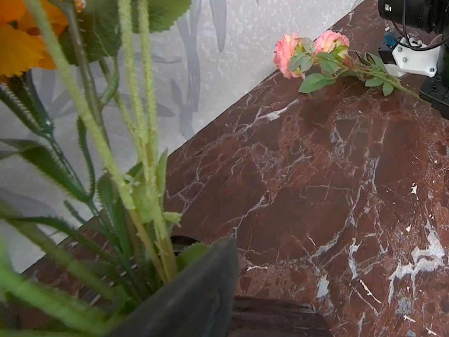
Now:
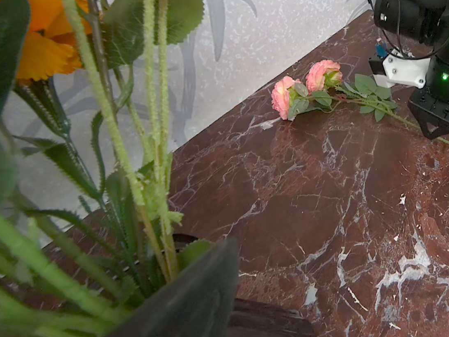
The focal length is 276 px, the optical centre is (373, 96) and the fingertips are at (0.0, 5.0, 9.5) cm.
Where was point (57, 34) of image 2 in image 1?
[32, 26]
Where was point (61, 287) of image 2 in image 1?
[39, 305]
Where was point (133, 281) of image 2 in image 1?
[125, 292]
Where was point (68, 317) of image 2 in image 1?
[52, 335]
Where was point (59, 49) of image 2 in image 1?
[33, 41]
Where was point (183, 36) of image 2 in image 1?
[170, 23]
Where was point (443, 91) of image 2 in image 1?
out of view
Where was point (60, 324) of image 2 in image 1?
out of view
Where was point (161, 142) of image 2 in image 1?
[149, 140]
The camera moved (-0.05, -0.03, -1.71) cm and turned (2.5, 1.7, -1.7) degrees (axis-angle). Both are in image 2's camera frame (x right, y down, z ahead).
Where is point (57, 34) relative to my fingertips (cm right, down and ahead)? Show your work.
In image 1: (32, 26)
Lens distortion: small
Corrected for the turn = (32, 26) rotated by (-2.5, -1.7, 1.7) degrees = (17, 26)
Shift in x = 17 − 57 = -40 px
Pixels from centre = 17 − 373 = -356 px
Depth = (focal length × move right − pixels from centre × move ahead) ÷ shift = (276 × (-0.05) − (-356) × (-1.71)) ÷ (-40) = (-13.8 − 608.76) ÷ (-40) = -622.56 ÷ (-40) = 15.6 cm
Right of the camera ≈ -17.9 cm
Down from the camera ≈ -3.3 cm
From the fingertips = (right, down, depth) − fingertips = (-17.9, -3.3, 15.6) − (0.0, 5.0, 9.5) = (-17.9, -8.3, 6.1) cm
If I closed now, would that point be between the fingertips? no
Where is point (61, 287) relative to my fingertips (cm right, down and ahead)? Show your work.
In image 1: (39, 305)
Lens distortion: small
Corrected for the turn = (39, 305) rotated by (-2.5, -1.7, 1.7) degrees = (-1, 322)
Shift in x = -1 − 61 = -62 px
Pixels from centre = -1 − 373 = -374 px
Depth = (focal length × move right − pixels from centre × move ahead) ÷ shift = (276 × (-0.05) − (-374) × (-1.71)) ÷ (-62) = (-13.8 − 639.54) ÷ (-62) = -653.34 ÷ (-62) = 10.5 cm
Right of the camera ≈ -11.9 cm
Down from the camera ≈ 6.8 cm
From the fingertips = (right, down, depth) − fingertips = (-11.9, 6.8, 10.5) − (0.0, 5.0, 9.5) = (-11.9, 1.8, 1.0) cm
If I closed now, would that point be between the fingertips? no
